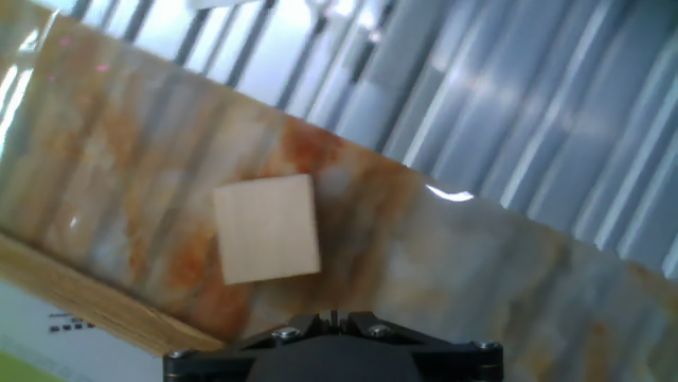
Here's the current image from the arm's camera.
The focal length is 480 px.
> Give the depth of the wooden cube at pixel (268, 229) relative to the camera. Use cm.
29.3cm.
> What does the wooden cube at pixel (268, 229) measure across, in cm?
6.0cm.
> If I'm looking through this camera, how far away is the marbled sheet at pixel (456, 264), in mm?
359mm.
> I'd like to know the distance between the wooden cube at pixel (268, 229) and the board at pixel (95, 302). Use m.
0.150m.
